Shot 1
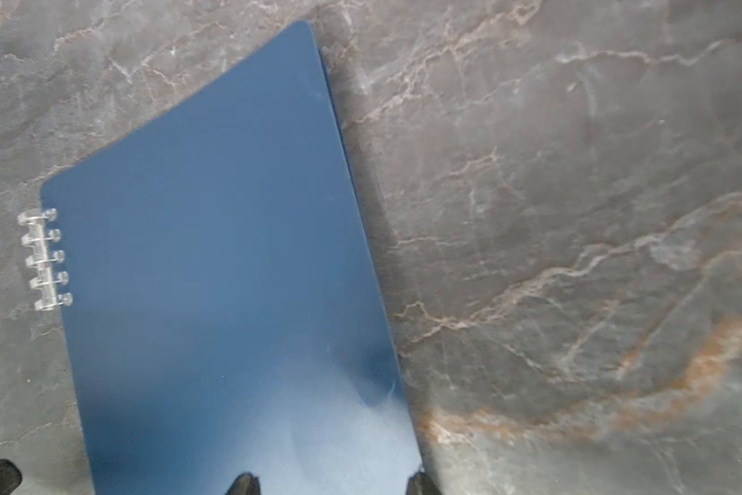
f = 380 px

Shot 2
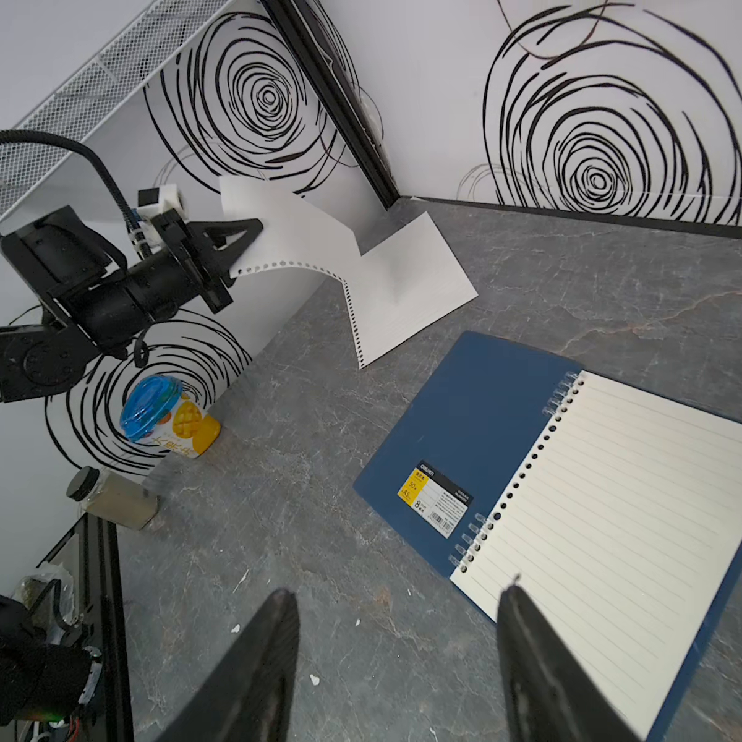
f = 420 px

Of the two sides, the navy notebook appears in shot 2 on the right.
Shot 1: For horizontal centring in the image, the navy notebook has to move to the right.
